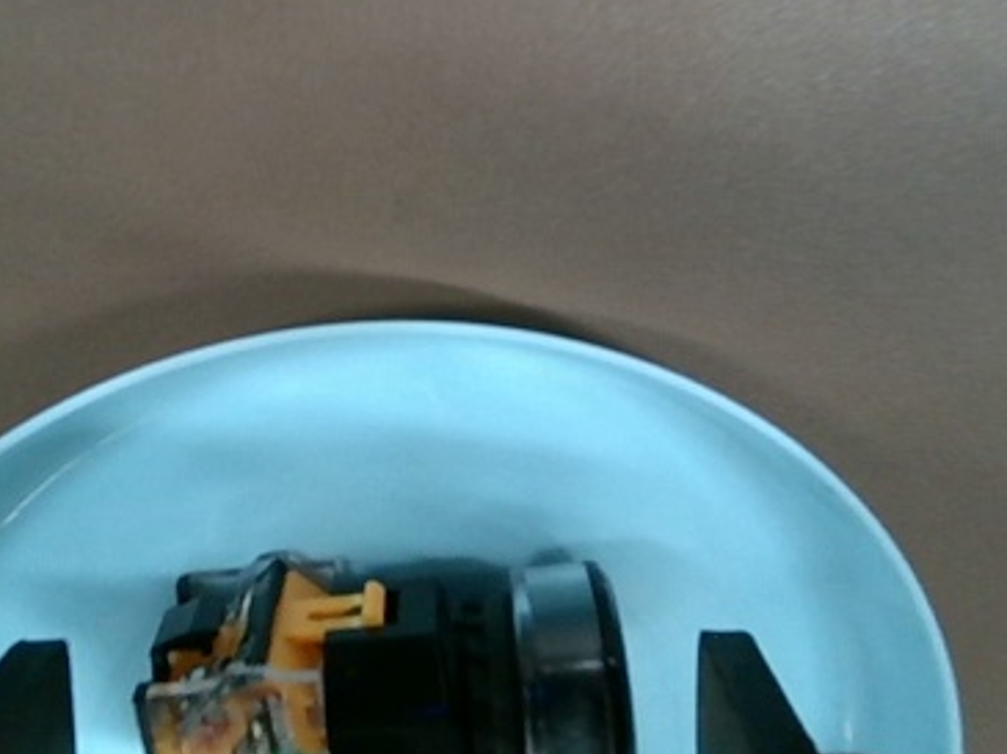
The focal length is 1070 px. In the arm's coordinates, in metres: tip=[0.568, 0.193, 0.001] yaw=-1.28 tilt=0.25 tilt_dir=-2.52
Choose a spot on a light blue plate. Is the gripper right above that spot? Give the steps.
Light blue plate: pixel (398, 421)
Going straight down, the gripper lands at: (391, 657)
Offset right in the picture ≈ 0.003 m
Offset up in the picture ≈ 0.037 m
Picture right, in the arm's axes = (cos(yaw), sin(yaw)) = (cos(-1.28), sin(-1.28)) = (0.287, -0.958)
Picture up, in the arm's axes = (-sin(yaw), cos(yaw)) = (0.958, 0.287)
Move = offset right × picture right + offset up × picture up = 0.003 × (0.287, -0.958) + 0.037 × (0.958, 0.287) = (0.036, 0.008) m
New position = tip + move = (0.568, 0.193) + (0.036, 0.008) = (0.604, 0.201) m
Distance to move = √(0.036² + 0.008²) = 0.037 m
Lined up (within 0.02 m)? 0.037 ≥ 0.02, so no
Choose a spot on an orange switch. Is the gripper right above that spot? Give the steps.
Orange switch: pixel (371, 722)
Going straight down, the gripper lands at: (391, 657)
Offset right in the picture ≈ -0.003 m
Offset up in the picture ≈ 0.006 m, after correcting for the viewing angle (in raw pixels, the point is below the landing spot)
Picture right, in the arm's axes = (cos(yaw), sin(yaw)) = (cos(-1.28), sin(-1.28)) = (0.287, -0.958)
Picture up, in the arm's axes = (-sin(yaw), cos(yaw)) = (0.958, 0.287)
Move = offset right × picture right + offset up × picture up = -0.003 × (0.287, -0.958) + 0.006 × (0.958, 0.287) = (0.005, 0.005) m
New position = tip + move = (0.568, 0.193) + (0.005, 0.005) = (0.573, 0.198) m
Distance to move = √(0.005² + 0.005²) = 0.007 m
Lined up (within 0.02 m)? 0.007 < 0.02, so yes
